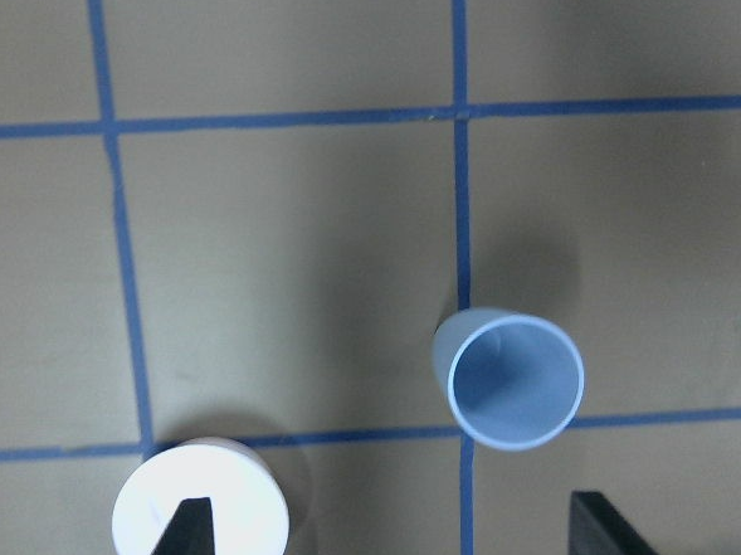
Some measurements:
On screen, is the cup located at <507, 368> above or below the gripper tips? above
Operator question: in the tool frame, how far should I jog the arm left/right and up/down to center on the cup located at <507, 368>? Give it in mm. 110 mm to the right / 26 mm down
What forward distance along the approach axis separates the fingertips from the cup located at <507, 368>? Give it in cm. 27.6 cm
